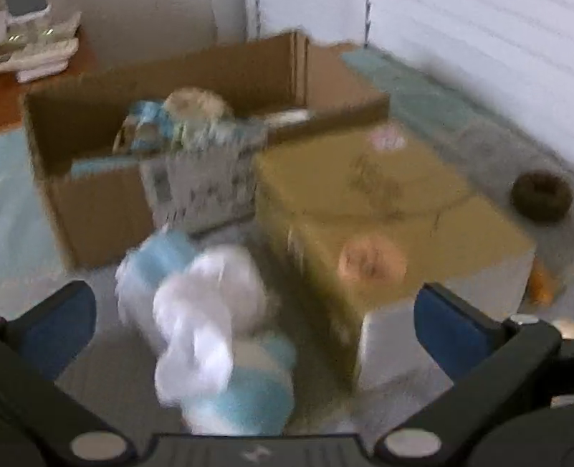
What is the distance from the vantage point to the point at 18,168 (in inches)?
15.57

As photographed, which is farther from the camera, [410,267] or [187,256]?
[187,256]

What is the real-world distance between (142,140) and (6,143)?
0.167 m

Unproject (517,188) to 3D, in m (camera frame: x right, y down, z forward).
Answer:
(0.152, -0.026, 0.328)

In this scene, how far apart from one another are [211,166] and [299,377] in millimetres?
128

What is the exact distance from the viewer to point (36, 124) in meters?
0.359

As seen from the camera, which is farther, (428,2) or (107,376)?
(428,2)

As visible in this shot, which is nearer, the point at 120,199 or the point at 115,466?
the point at 115,466

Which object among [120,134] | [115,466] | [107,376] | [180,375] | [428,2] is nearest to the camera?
[115,466]

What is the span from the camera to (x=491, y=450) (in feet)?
0.206

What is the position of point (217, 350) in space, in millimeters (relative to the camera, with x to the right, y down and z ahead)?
(-26, 45, 202)

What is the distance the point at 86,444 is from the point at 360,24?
0.612 metres

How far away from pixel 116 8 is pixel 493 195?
2.738 feet

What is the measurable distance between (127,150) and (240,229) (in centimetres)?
10.6

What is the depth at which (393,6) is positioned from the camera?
21.12 inches

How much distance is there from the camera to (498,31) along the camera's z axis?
16.37 inches

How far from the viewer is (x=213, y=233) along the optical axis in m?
0.330

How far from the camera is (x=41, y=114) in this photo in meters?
0.358

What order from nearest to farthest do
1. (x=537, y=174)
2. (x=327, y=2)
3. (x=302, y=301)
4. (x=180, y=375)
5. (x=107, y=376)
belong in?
(x=180, y=375), (x=107, y=376), (x=302, y=301), (x=537, y=174), (x=327, y=2)

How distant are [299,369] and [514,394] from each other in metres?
0.183

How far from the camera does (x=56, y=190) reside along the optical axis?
263 millimetres

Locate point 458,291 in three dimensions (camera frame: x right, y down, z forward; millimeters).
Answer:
(74, 26, 221)

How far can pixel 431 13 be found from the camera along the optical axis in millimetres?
485
